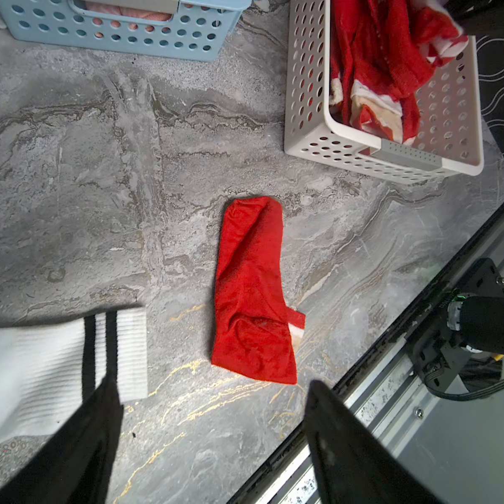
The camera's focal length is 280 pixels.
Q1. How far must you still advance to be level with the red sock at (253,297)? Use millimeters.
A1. approximately 160 mm

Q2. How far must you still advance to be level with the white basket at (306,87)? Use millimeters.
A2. approximately 261 mm

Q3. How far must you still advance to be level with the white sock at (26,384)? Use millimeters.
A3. approximately 84 mm

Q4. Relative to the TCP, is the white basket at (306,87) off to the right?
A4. yes

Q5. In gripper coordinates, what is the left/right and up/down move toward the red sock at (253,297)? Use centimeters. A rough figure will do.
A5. right 4 cm, then down 8 cm

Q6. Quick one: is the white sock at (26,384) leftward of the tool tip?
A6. yes

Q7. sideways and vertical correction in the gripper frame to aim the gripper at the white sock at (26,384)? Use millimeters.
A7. left 145 mm, then down 102 mm

